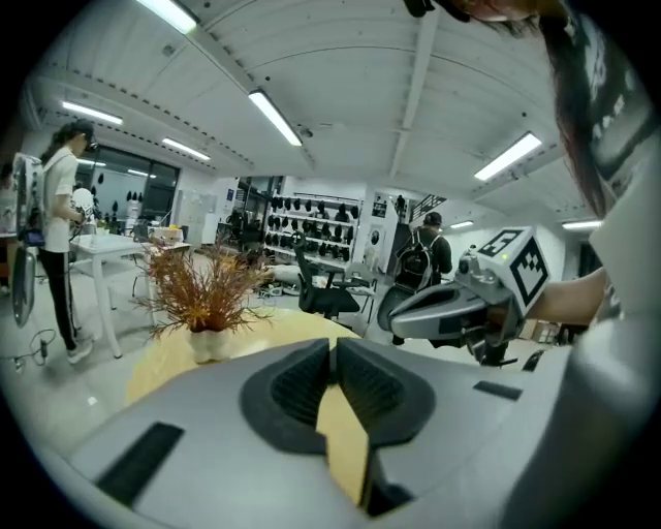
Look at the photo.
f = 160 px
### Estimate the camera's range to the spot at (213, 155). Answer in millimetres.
It's roughly 2807 millimetres from the lens.

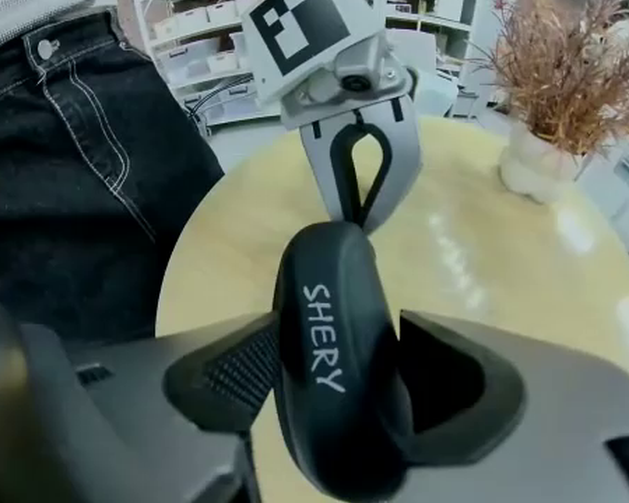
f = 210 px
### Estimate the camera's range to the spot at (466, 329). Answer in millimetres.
It's roughly 77 millimetres from the lens.

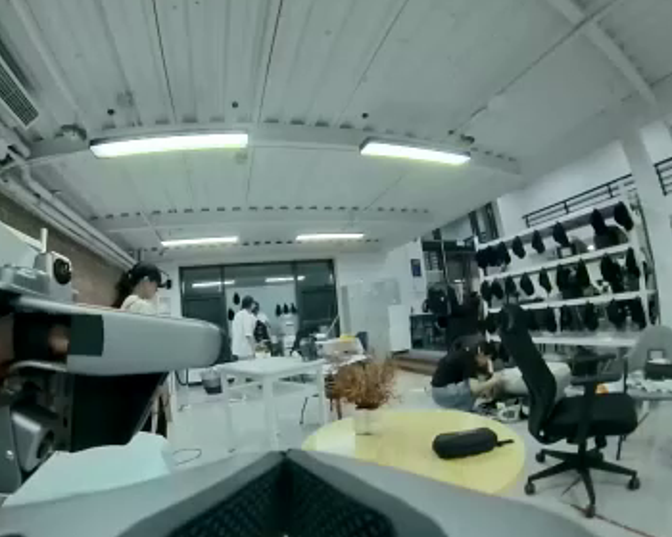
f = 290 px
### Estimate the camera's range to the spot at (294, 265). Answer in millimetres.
It's roughly 5220 millimetres from the lens.

